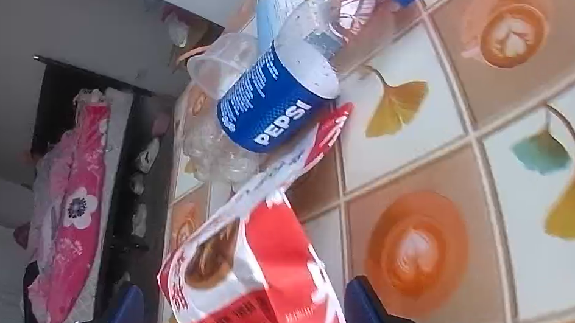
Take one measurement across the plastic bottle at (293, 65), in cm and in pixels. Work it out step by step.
Real size ≈ 5.5 cm
Edge pixels: (271, 44), (331, 100)
Apparent size = sqrt((331 - 271)^2 + (100 - 44)^2) = 82 px
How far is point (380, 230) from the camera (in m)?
0.20
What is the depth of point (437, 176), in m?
0.18
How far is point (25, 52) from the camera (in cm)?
193.5
